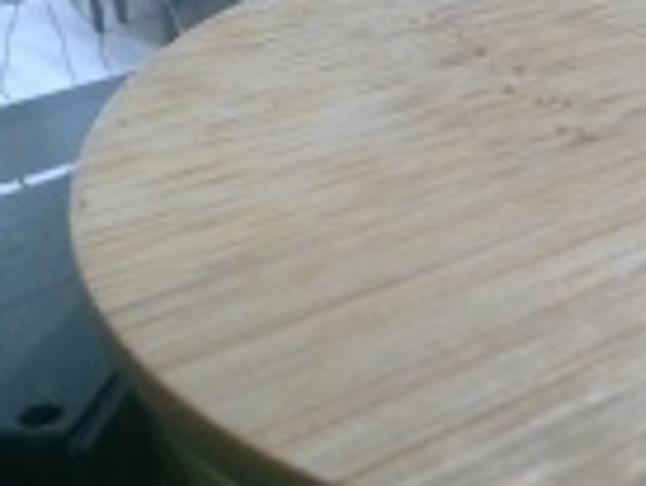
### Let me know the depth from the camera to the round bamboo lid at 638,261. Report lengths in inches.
It's 2.5 inches away.

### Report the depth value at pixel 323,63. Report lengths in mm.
The camera is 86 millimetres from pixel 323,63.

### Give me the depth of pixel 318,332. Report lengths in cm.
I'd estimate 6.1 centimetres.

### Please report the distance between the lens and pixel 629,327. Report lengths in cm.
The camera is 5.8 centimetres from pixel 629,327.

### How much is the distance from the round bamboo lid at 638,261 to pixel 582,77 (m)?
Approximately 0.024 metres.

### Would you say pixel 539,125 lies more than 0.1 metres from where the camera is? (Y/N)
N

